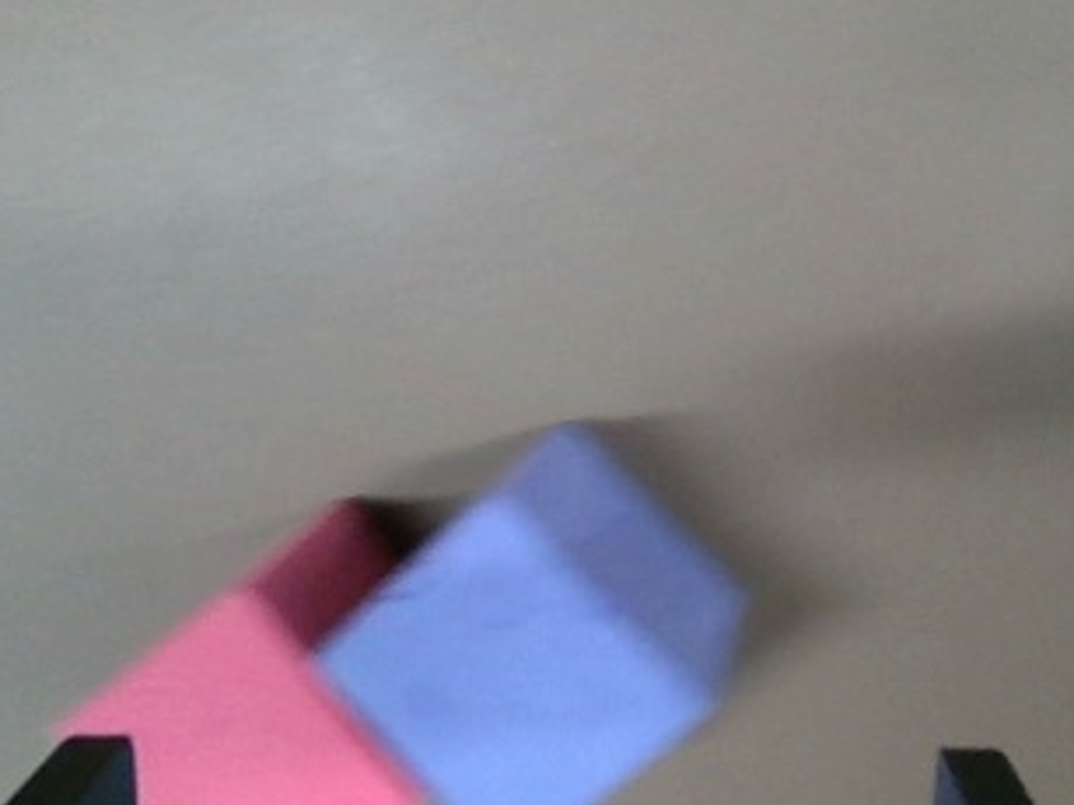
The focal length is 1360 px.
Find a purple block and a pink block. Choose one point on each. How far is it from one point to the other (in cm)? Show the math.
Purple block: at (554, 638), depth ≈ 27.0 cm
Pink block: at (267, 789), depth ≈ 28.8 cm
Difference in the image plane ≈ 7.2 cm
Depth difference = 28.8 − 27.0 = 1.8 cm
Total distance = √(difference in the image plane² + depth difference²) = √(7.2² + 1.8²) = 7.4 cm
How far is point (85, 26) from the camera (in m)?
0.327
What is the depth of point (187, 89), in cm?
32.5
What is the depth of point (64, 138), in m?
0.333
